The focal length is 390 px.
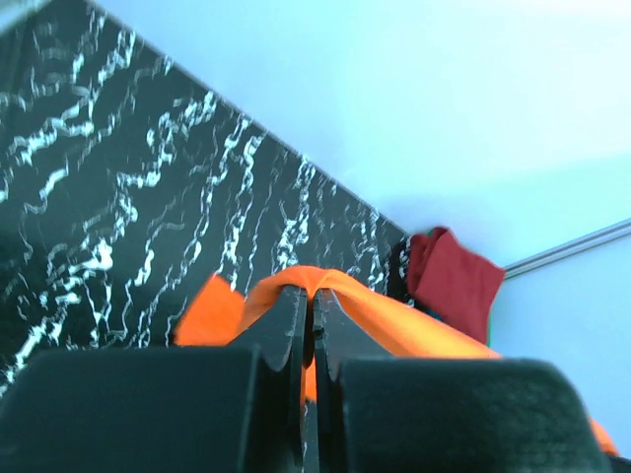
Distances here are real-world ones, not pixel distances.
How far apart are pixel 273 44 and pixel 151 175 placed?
12.04 inches

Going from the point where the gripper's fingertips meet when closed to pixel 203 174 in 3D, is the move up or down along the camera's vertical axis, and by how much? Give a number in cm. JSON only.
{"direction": "up", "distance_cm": 12.7}

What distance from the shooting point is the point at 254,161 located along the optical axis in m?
0.73

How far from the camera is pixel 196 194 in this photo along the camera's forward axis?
605 millimetres

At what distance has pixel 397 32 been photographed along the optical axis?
607 millimetres

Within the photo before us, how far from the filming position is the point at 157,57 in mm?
675

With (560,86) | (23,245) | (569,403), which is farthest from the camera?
(560,86)

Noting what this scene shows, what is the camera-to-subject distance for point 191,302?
524 millimetres

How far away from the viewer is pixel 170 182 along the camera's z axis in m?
0.58

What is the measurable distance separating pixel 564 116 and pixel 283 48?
0.51m

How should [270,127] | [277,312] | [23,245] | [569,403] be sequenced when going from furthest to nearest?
1. [270,127]
2. [23,245]
3. [277,312]
4. [569,403]

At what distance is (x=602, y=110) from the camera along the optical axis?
26.23 inches

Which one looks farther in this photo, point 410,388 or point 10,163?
point 10,163

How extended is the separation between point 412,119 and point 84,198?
56.8 cm

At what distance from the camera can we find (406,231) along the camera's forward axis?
1.00 meters

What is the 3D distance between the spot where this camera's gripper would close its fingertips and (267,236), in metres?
0.53

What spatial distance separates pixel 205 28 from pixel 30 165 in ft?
1.18

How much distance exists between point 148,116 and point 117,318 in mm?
330

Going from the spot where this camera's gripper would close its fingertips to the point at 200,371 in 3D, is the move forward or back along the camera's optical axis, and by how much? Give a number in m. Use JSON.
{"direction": "back", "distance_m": 0.109}

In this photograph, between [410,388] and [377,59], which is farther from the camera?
[377,59]

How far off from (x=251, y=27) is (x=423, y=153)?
404 millimetres

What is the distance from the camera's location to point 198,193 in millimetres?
609

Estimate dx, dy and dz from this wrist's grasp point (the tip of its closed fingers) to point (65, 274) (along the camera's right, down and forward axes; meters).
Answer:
(-0.285, 0.020, 0.285)

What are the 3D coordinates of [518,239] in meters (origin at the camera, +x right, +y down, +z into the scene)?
(0.511, 0.000, 0.970)

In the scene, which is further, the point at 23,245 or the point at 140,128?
the point at 140,128

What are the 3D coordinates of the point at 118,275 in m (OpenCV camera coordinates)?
(-0.246, 0.044, 0.473)

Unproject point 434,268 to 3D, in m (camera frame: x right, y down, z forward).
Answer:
(0.265, 0.064, 0.867)
